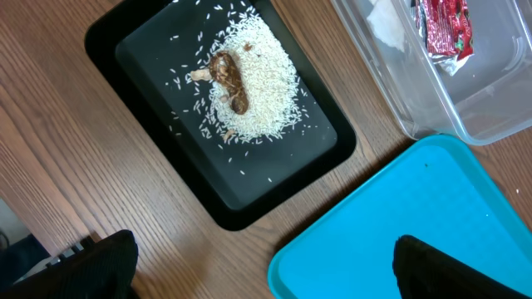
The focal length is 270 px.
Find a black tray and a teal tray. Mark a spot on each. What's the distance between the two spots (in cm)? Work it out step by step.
Black tray: pixel (134, 53), depth ≈ 31.3 cm
Teal tray: pixel (433, 198), depth ≈ 34.8 cm
Offset in the image plane ≈ 41.1 cm
Depth offset = 34.8 − 31.3 = 3.5 cm
Distance = √(offset in the image plane² + depth offset²) = √(41.1² + 3.5²) = 41.2 cm
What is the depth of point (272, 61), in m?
0.316
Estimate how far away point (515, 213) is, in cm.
35.0
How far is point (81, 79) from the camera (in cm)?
31.5
